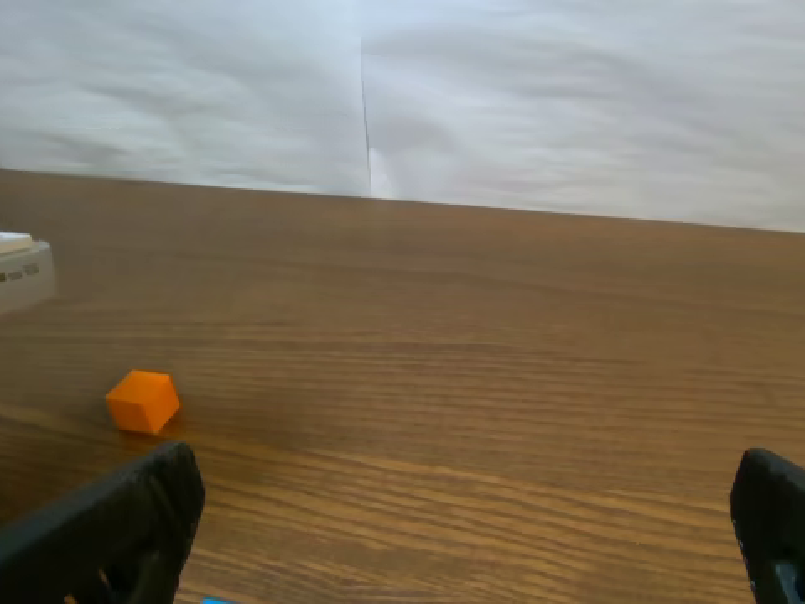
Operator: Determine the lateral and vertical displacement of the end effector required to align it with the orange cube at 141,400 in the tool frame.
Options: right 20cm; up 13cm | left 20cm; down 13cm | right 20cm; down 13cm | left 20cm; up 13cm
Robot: left 20cm; down 13cm
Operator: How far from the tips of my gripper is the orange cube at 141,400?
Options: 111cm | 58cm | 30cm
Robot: 30cm
